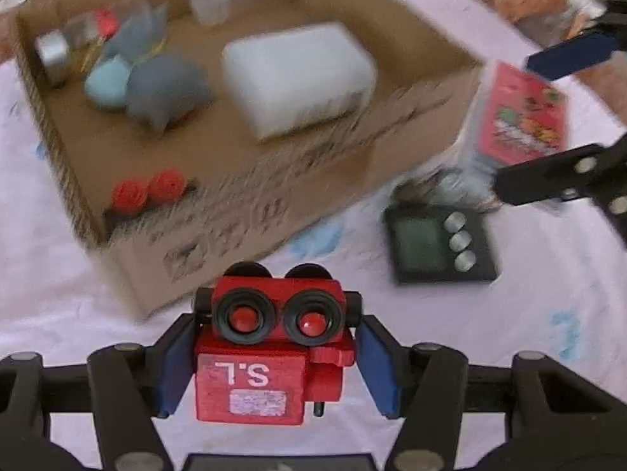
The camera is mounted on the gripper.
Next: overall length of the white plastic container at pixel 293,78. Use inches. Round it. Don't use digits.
four inches
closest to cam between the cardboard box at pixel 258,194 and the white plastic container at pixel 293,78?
the cardboard box
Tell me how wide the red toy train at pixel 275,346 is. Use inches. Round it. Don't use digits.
two inches
